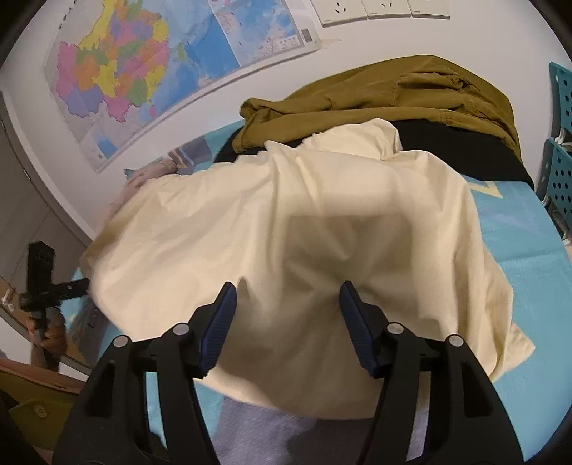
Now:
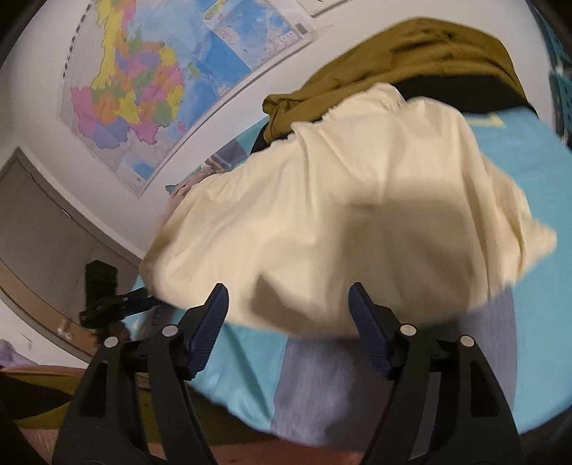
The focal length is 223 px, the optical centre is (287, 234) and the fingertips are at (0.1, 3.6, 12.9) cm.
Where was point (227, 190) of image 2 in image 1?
[179, 199]
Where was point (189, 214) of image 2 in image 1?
[137, 214]
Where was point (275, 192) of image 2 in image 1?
[232, 222]
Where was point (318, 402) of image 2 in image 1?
[258, 459]
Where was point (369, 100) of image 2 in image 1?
[362, 134]
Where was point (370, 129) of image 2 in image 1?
[361, 175]
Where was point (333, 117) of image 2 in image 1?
[316, 145]
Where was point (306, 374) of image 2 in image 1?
[245, 432]
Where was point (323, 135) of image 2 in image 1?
[300, 165]
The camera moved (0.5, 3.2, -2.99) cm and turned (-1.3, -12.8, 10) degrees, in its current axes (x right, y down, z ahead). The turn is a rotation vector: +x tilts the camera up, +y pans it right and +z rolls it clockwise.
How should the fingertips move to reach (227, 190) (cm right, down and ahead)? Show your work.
In image 1: (179, 199)
Lens distortion: too large to triangulate
Depth by eye ≈ 30.6 cm
Right of the camera ≈ -8.6 cm
Down from the camera ≈ -6.3 cm
Offset = (right, down, depth) - fingertips = (-8.6, -6.3, 30.6) - (0.1, 3.6, 12.9) = (-8.7, -9.9, 17.7) cm
Between the fingers? no
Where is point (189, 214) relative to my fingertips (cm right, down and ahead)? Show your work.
In image 1: (137, 214)
Lens distortion: too large to triangulate
Depth by eye ≈ 32.2 cm
Right of the camera ≈ -15.3 cm
Down from the camera ≈ -3.2 cm
Offset = (right, down, depth) - fingertips = (-15.3, -3.2, 32.2) - (0.1, 3.6, 12.9) = (-15.4, -6.8, 19.3) cm
Between the fingers? no
